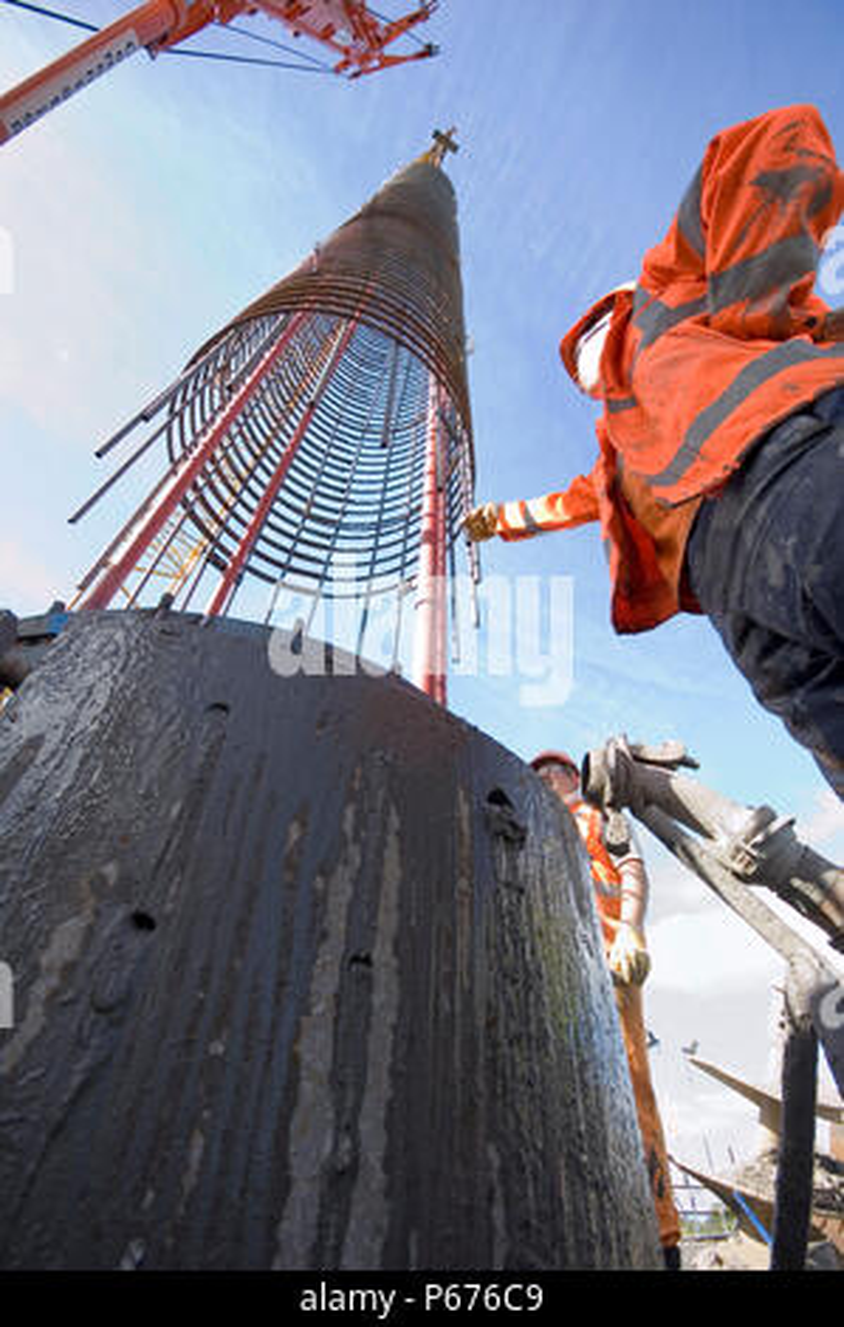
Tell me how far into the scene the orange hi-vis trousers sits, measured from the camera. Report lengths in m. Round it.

2.3 m

